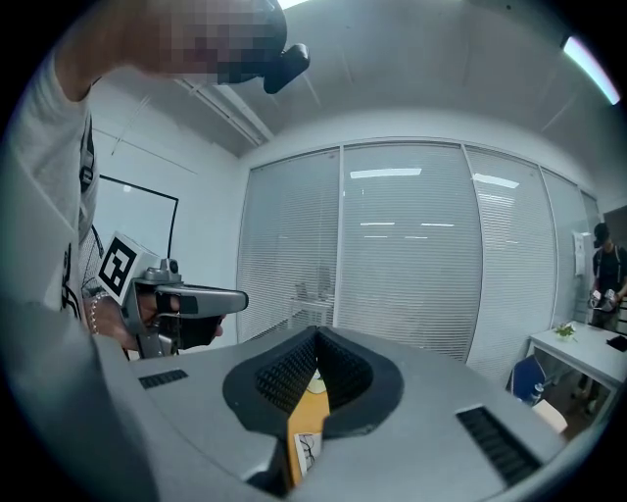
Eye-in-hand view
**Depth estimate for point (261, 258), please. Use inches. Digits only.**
58.2

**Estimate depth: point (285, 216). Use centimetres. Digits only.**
144.0

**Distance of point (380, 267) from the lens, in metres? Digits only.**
1.063

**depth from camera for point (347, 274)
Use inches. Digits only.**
45.2

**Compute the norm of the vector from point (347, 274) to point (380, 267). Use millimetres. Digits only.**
262

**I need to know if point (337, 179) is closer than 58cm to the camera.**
no

